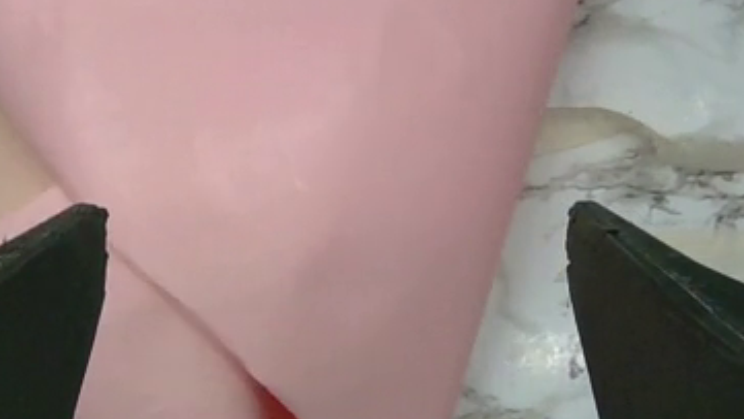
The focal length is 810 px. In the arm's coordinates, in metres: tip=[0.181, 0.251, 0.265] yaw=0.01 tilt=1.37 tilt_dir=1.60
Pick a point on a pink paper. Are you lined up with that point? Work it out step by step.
Pink paper: pixel (293, 83)
Going straight down, the gripper lands at: (416, 404)
Error right in the picture ≈ -0.040 m
Error up in the picture ≈ 0.115 m
Picture right, in the arm's axes = (cos(yaw), sin(yaw)) = (cos(0.01), sin(0.01)) = (1.000, 0.010)
Picture up, in the arm's axes = (-sin(yaw), cos(yaw)) = (-0.010, 1.000)
Move = error right × picture right + error up × picture up = -0.040 × (1.000, 0.010) + 0.115 × (-0.010, 1.000) = (-0.041, 0.115) m
Goal = tip + move = (0.181, 0.251) + (-0.041, 0.115) = (0.140, 0.366) m
Length of the move = √((-0.041)² + 0.115²) = 0.122 m
Lined up (within 0.02 m)? 0.122 ≥ 0.02, so no
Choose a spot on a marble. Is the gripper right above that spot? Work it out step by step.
Marble: pixel (734, 13)
Going straight down, the gripper lands at: (416, 404)
Error right in the picture ≈ 0.180 m
Error up in the picture ≈ 0.206 m
Picture right, in the arm's axes = (cos(yaw), sin(yaw)) = (cos(0.01), sin(0.01)) = (1.000, 0.010)
Picture up, in the arm's axes = (-sin(yaw), cos(yaw)) = (-0.010, 1.000)
Move = error right × picture right + error up × picture up = 0.180 × (1.000, 0.010) + 0.206 × (-0.010, 1.000) = (0.178, 0.208) m
Goal = tip + move = (0.181, 0.251) + (0.178, 0.208) = (0.359, 0.459) m
Length of the move = √(0.178² + 0.208²) = 0.274 m
Lined up (within 0.02 m)? 0.274 ≥ 0.02, so no
